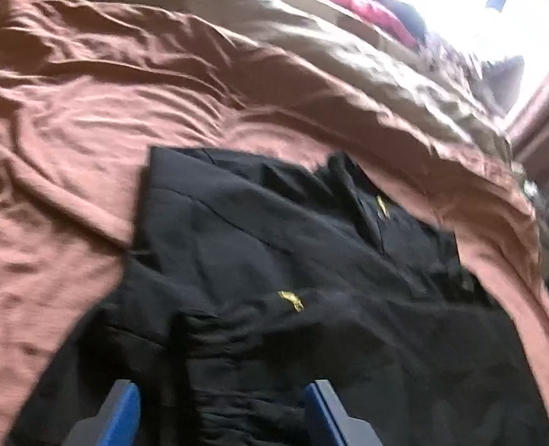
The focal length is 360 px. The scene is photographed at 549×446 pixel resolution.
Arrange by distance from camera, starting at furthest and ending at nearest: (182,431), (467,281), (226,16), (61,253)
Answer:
(226,16) > (467,281) > (61,253) > (182,431)

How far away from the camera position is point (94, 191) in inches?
11.14

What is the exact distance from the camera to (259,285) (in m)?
0.25

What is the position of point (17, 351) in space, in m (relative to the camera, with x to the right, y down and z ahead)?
(-0.148, 0.070, 0.159)

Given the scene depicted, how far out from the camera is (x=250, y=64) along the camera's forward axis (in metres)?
0.56

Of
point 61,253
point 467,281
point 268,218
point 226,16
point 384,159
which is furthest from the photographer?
point 226,16

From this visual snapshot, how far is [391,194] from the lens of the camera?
555 millimetres

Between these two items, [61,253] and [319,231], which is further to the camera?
[319,231]

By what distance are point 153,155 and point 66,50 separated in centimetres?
28.0

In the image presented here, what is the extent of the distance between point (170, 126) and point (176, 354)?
0.31 meters

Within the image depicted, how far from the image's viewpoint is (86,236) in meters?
0.24

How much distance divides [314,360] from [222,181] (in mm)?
183

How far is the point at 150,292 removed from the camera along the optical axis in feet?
0.67

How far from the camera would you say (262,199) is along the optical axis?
32.9 centimetres

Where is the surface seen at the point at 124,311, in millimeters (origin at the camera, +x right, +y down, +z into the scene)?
(-84, 48, 185)

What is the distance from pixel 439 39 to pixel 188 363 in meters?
1.69

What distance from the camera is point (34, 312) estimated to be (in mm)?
183

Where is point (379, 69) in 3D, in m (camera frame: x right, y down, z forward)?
(0.272, -0.392, 0.825)

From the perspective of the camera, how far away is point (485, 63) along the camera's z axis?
5.117 feet

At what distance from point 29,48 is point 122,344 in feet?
1.53

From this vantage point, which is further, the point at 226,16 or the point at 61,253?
the point at 226,16

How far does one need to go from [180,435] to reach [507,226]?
758 mm

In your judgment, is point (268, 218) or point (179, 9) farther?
point (179, 9)
